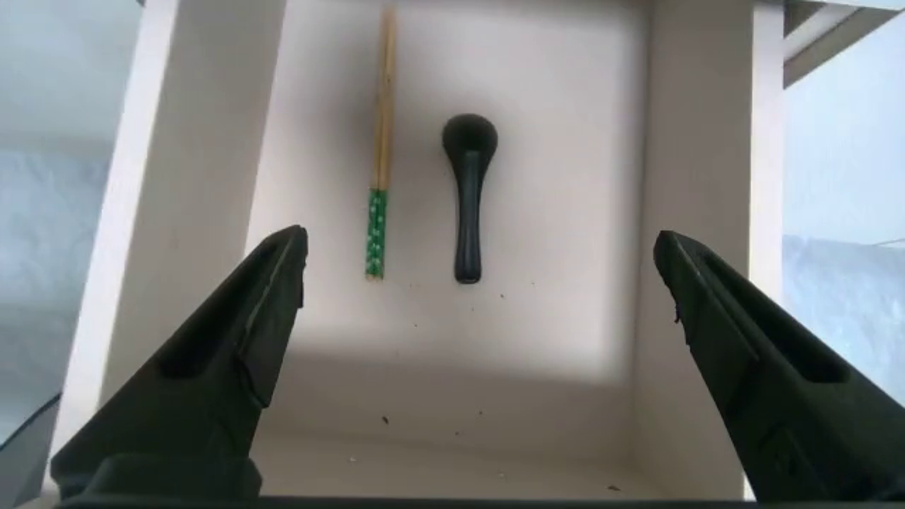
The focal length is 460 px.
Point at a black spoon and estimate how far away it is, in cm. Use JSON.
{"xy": [470, 132], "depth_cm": 38.9}
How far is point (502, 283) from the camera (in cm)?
39.9
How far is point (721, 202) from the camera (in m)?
0.266
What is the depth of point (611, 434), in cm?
37.4
